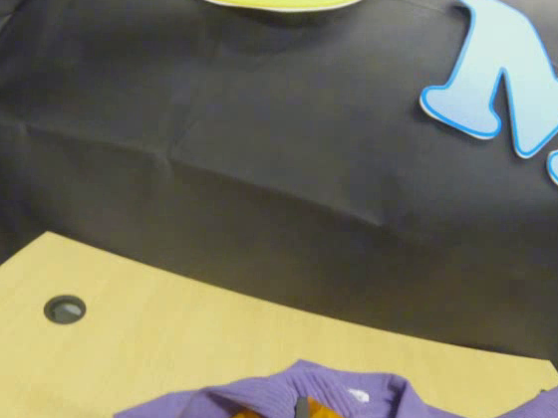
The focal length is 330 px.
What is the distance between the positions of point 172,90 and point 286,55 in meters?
0.17

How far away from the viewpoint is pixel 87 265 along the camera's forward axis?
0.42m

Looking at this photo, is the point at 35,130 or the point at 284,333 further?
the point at 35,130

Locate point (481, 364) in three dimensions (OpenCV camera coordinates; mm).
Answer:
(382, 310, 435)

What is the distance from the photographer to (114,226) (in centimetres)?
50.1

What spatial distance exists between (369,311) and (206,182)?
0.36m

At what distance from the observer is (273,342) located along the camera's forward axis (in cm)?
38.2

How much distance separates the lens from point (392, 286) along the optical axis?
18.94 inches

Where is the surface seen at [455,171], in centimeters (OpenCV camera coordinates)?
(25.1, -7.1, 40.7)

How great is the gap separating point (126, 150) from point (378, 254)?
0.43 meters

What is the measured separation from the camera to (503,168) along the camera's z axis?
385 mm

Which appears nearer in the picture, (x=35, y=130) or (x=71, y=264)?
(x=71, y=264)

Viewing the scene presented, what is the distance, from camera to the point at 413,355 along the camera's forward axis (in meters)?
0.42

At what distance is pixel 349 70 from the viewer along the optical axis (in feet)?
1.33

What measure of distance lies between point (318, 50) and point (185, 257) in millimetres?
418

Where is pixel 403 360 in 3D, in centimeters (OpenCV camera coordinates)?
(19.2, 25.7, 40.7)

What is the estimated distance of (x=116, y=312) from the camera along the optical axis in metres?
0.35

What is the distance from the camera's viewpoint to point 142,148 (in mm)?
457

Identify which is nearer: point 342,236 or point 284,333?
point 284,333

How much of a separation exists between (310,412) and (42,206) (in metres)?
0.64

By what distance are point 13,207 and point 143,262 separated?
367 mm
